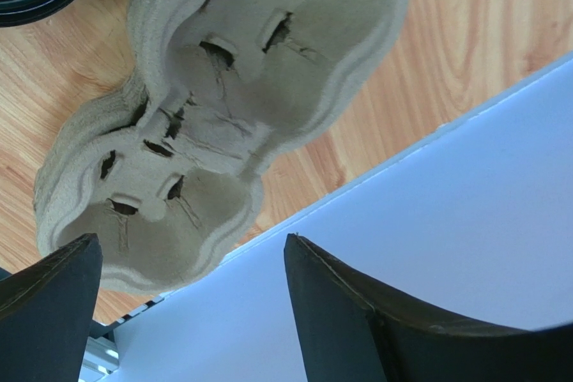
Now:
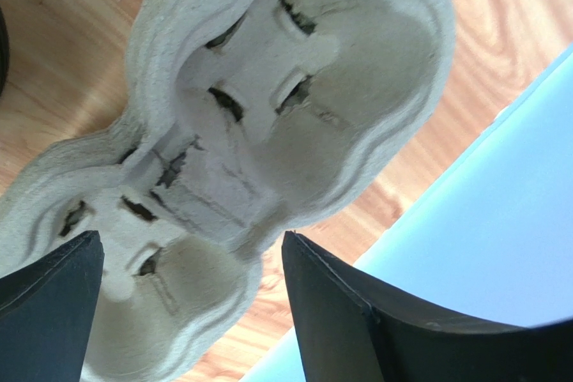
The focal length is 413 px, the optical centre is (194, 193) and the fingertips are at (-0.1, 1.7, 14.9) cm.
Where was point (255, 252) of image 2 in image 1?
[254, 175]
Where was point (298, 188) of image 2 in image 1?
[286, 118]
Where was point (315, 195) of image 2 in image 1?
[300, 122]
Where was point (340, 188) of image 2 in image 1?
[321, 113]
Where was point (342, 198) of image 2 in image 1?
[323, 123]
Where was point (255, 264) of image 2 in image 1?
[256, 185]
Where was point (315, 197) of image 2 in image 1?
[301, 124]
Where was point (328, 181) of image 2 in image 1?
[310, 109]
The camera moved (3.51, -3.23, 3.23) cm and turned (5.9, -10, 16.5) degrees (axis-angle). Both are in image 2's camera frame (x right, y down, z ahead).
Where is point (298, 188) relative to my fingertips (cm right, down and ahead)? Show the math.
Match in image 1: (286, 118)
Lens distortion: small
Without the rotation = (286, 118) rotated by (-5.9, 10, -16.5) degrees = (342, 124)
Parallax in y = 124 − 188 = -64 px
Pixels from centre = 124 − 193 = -69 px
Depth = (focal length × move down − pixels from centre × move ahead) / parallax = (413 × (-3.23) − (-69) × 3.23) / (-64) = (-1333.99 − (-222.87)) / (-64) = -1111.12 / (-64) = 17.4 cm
Right of the camera = (x − centre x) × depth / focal length = (298 − 194) × 17.4 / 413 = 4.4 cm
Down from the camera = (y − centre y) × depth / focal length = (188 − 193) × 17.4 / 413 = -0.2 cm
From the fingertips = (right, down, depth) − fingertips = (4.4, -0.2, 17.4) − (-0.1, 1.7, 14.9) = (4.5, -1.9, 2.5) cm
If I closed now, would that point be between the fingertips? no
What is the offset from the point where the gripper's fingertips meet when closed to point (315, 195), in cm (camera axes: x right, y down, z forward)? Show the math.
Match in image 1: (300, 122)
Lens distortion: small
Without the rotation = (300, 122) rotated by (-5.9, 10, -16.5) degrees = (358, 123)
Parallax in y = 123 − 195 = -72 px
Pixels from centre = 123 − 193 = -70 px
Depth = (focal length × move down − pixels from centre × move ahead) / parallax = (413 × (-3.23) − (-70) × 3.23) / (-72) = (-1333.99 − (-226.1)) / (-72) = -1107.89 / (-72) = 15.4 cm
Right of the camera = (x − centre x) × depth / focal length = (315 − 194) × 15.4 / 413 = 4.5 cm
Down from the camera = (y − centre y) × depth / focal length = (195 − 193) × 15.4 / 413 = 0.1 cm
From the fingertips = (right, down, depth) − fingertips = (4.5, 0.1, 15.4) − (-0.1, 1.7, 14.9) = (4.6, -1.6, 0.5) cm
If I closed now, would that point be between the fingertips? maybe
